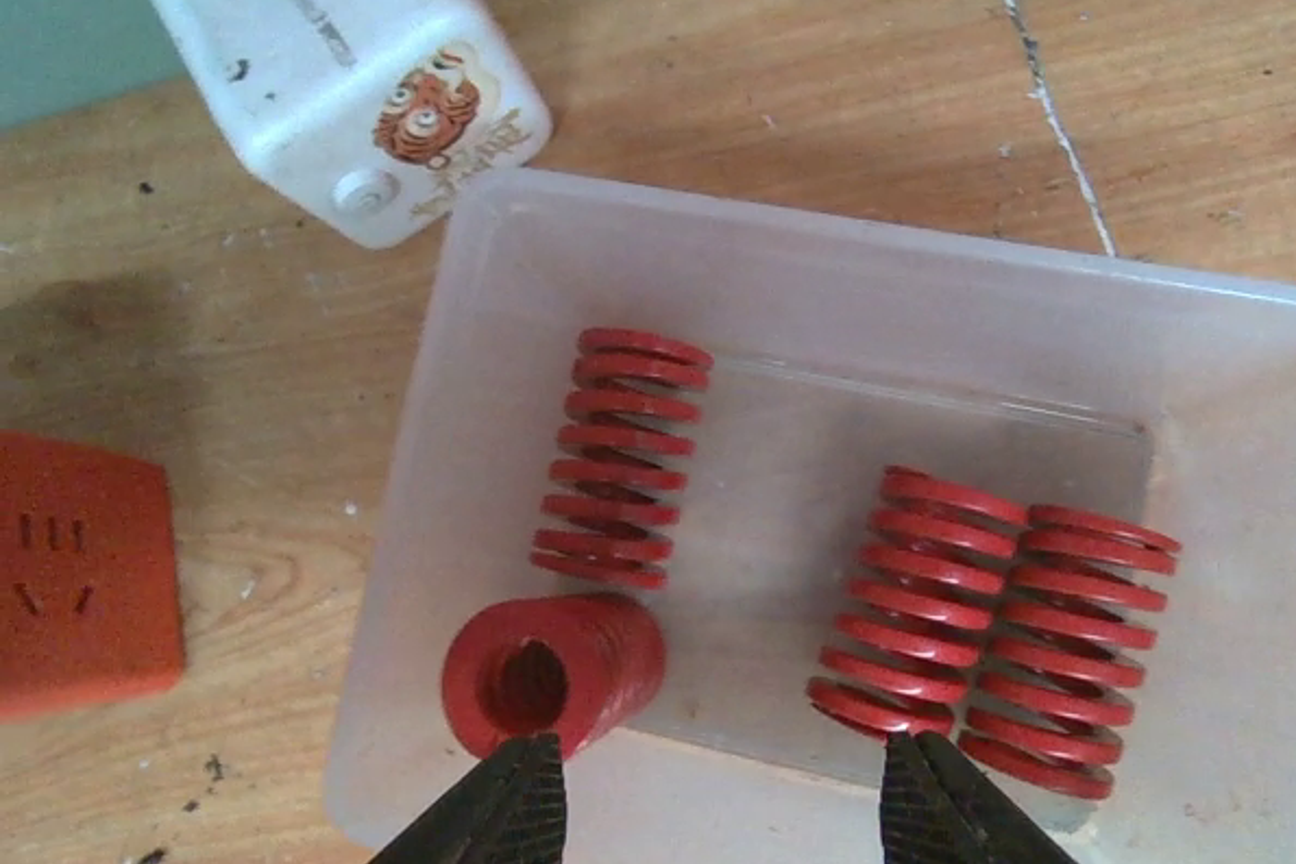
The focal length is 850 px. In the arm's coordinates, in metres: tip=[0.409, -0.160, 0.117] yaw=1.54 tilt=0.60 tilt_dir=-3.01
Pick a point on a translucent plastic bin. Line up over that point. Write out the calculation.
Translucent plastic bin: pixel (1220, 377)
Where the gripper would land: (771, 684)
Gap right in the picture: about 0.081 m
Gap up in the picture: about 0.056 m
Picture right, in the arm's axes = (cos(yaw), sin(yaw)) = (cos(1.54), sin(1.54)) = (0.031, 1.000)
Picture up, in the arm's axes = (-sin(yaw), cos(yaw)) = (-1.000, 0.031)
Move = gap right * picture right + gap up * picture up = 0.081 * (0.031, 1.000) + 0.056 * (-1.000, 0.031) = (-0.053, 0.083) m
New position = tip + move = (0.409, -0.160) + (-0.053, 0.083) = (0.356, -0.077) m
Length of the move = sqrt((-0.053)^2 + 0.083^2) = 0.098 m
Lined up to begin with (within 0.02 m)? 0.098 >= 0.02, so no
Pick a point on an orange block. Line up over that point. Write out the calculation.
Orange block: pixel (66, 573)
Where the gripper would land: (771, 684)
Gap right in the picture: about -0.148 m
Gap up in the picture: about 0.026 m
Picture right, in the arm's axes = (cos(yaw), sin(yaw)) = (cos(1.54), sin(1.54)) = (0.031, 1.000)
Picture up, in the arm's axes = (-sin(yaw), cos(yaw)) = (-1.000, 0.031)
Move = gap right * picture right + gap up * picture up = -0.148 * (0.031, 1.000) + 0.026 * (-1.000, 0.031) = (-0.031, -0.147) m
New position = tip + move = (0.409, -0.160) + (-0.031, -0.147) = (0.378, -0.307) m
Length of the move = sqrt((-0.031)^2 + (-0.147)^2) = 0.150 m
Lined up to begin with (within 0.02 m)? 0.150 >= 0.02, so no
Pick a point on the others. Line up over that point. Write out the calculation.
Others: pixel (621, 460)
Where the gripper would land: (771, 684)
Gap right in the picture: about -0.026 m
Gap up in the picture: about 0.047 m
Picture right, in the arm's axes = (cos(yaw), sin(yaw)) = (cos(1.54), sin(1.54)) = (0.031, 1.000)
Picture up, in the arm's axes = (-sin(yaw), cos(yaw)) = (-1.000, 0.031)
Move = gap right * picture right + gap up * picture up = -0.026 * (0.031, 1.000) + 0.047 * (-1.000, 0.031) = (-0.048, -0.025) m
New position = tip + move = (0.409, -0.160) + (-0.048, -0.025) = (0.361, -0.185) m
Length of the move = sqrt((-0.048)^2 + (-0.025)^2) = 0.054 m
Lined up to begin with (within 0.02 m)? 0.054 >= 0.02, so no
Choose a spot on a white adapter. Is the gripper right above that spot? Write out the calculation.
White adapter: pixel (349, 72)
Where the gripper would land: (771, 684)
Gap right in the picture: about -0.073 m
Gap up in the picture: about 0.118 m
Picture right, in the arm's axes = (cos(yaw), sin(yaw)) = (cos(1.54), sin(1.54)) = (0.031, 1.000)
Picture up, in the arm's axes = (-sin(yaw), cos(yaw)) = (-1.000, 0.031)
Move = gap right * picture right + gap up * picture up = -0.073 * (0.031, 1.000) + 0.118 * (-1.000, 0.031) = (-0.120, -0.069) m
New position = tip + move = (0.409, -0.160) + (-0.120, -0.069) = (0.289, -0.229) m
Length of the move = sqrt((-0.120)^2 + (-0.069)^2) = 0.138 m
Lined up (within 0.02 m)? 0.138 >= 0.02, so no
